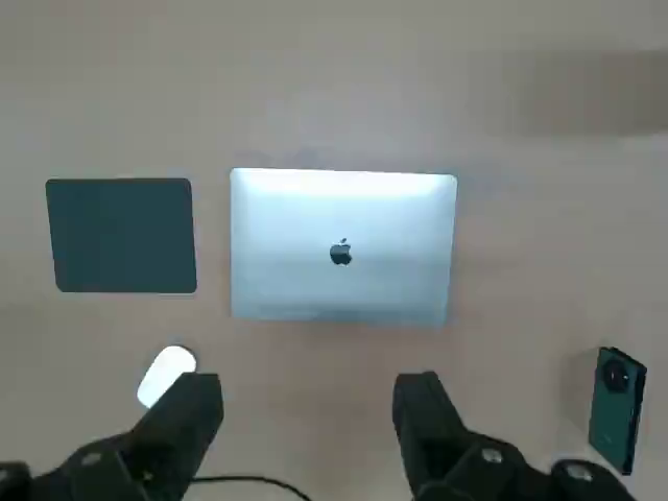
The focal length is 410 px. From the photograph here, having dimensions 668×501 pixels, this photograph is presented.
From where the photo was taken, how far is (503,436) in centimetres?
60.5

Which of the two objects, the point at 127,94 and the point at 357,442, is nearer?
the point at 127,94

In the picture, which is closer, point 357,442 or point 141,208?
point 141,208

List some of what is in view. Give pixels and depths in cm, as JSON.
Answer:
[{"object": "slim grey-green model phone", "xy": [617, 410], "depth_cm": 54.5}]

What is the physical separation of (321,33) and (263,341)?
16.90 inches

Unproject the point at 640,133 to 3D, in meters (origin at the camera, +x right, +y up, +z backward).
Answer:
(0.402, 0.162, -0.530)

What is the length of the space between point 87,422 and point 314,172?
520 mm

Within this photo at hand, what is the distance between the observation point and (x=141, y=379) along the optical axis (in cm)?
60.4

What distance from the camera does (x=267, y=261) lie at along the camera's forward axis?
1.841ft

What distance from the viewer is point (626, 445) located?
1.745ft

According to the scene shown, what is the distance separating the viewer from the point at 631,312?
22.40 inches

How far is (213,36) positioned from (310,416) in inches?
21.72

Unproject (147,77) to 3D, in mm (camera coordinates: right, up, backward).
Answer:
(-254, 237, -536)

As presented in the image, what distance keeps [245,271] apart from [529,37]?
0.486 metres

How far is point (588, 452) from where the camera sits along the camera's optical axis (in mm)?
606

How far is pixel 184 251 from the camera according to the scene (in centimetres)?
57.3

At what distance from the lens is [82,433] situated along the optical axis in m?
0.622
